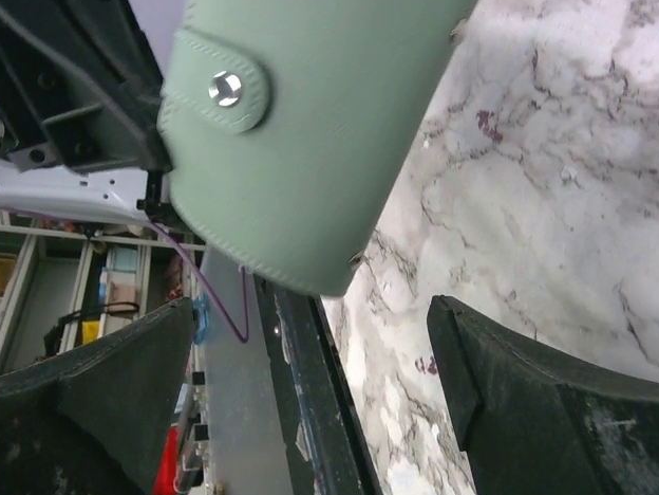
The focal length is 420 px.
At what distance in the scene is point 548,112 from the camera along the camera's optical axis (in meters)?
0.178

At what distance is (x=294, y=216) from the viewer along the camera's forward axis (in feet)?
0.412

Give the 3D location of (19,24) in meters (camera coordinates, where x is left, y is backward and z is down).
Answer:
(0.110, -0.147, -0.079)

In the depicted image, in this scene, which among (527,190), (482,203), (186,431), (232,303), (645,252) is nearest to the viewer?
(645,252)

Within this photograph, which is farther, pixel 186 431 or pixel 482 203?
pixel 186 431

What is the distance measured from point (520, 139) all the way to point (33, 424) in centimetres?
20.1

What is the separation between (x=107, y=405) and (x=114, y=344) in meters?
0.015

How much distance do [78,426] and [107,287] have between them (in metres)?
2.656

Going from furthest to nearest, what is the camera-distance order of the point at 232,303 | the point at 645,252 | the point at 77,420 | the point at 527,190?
the point at 232,303
the point at 527,190
the point at 645,252
the point at 77,420

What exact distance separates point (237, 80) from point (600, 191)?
0.447 feet

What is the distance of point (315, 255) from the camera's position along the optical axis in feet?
0.430

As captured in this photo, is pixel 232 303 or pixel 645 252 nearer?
pixel 645 252

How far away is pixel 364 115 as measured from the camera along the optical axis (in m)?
0.113

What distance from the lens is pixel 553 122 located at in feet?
0.575

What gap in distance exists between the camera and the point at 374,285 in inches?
11.61

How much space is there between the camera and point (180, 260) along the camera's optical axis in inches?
118.56

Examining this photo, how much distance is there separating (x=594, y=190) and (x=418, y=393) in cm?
14.4

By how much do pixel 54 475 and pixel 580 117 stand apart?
19.9 cm

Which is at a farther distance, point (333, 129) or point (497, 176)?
point (497, 176)

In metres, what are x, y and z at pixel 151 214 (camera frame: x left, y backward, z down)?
(0.206, -0.478, -0.038)

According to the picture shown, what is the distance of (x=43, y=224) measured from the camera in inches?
95.22

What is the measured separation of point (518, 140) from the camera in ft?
0.629

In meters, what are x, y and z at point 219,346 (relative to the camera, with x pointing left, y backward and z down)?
(0.204, -0.761, 0.182)
